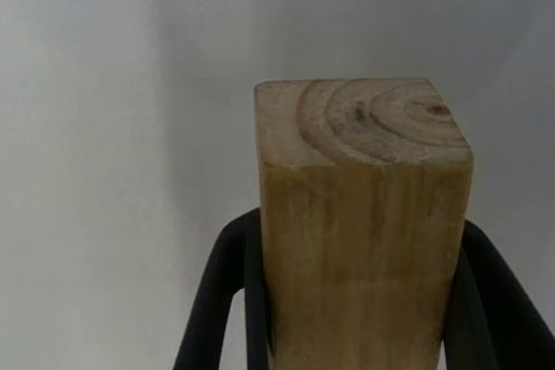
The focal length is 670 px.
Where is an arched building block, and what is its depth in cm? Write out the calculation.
Position in the image: (360, 263)
Edge pixels: (264, 264), (458, 254)
Span in pixels = √((458 - 264)² + (264 - 254)²) = 194 px
Actual span ≈ 2.8 cm
Depth = focal length × actual span / span in pixels = 670 × 2.8 / 194 = 9.7 cm
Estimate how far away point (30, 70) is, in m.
0.129
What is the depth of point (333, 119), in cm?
9.9
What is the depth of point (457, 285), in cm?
10.2
